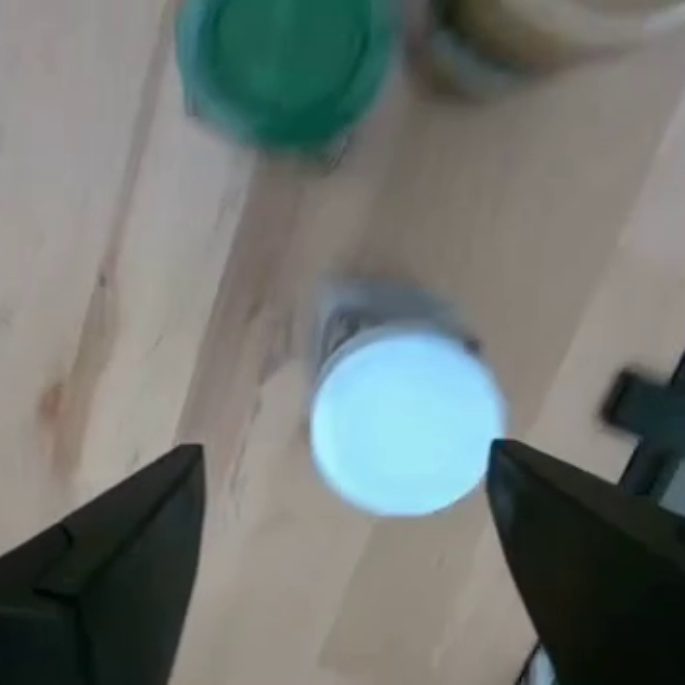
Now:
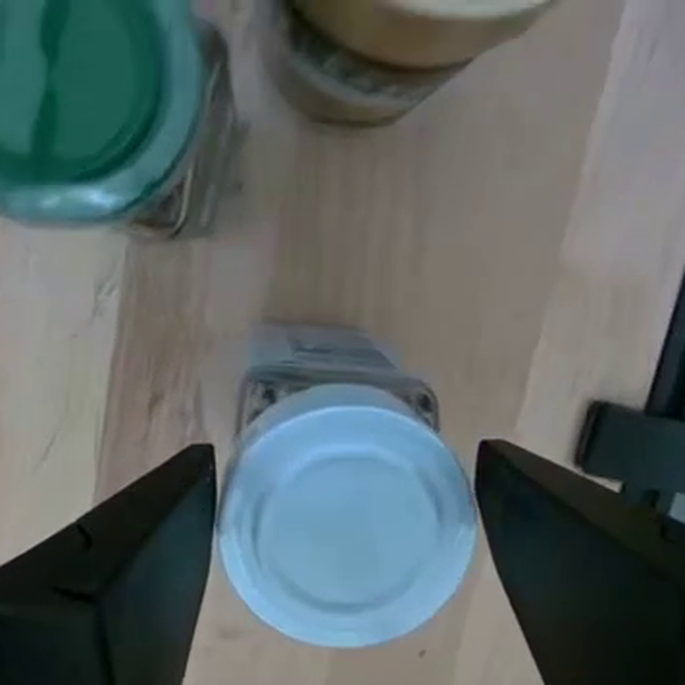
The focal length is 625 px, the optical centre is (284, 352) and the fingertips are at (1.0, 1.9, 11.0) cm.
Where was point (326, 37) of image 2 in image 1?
[467, 26]
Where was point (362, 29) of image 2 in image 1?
[500, 26]
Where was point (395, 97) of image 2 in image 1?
[507, 83]
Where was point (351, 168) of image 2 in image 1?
[448, 141]
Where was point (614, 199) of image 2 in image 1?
[674, 200]
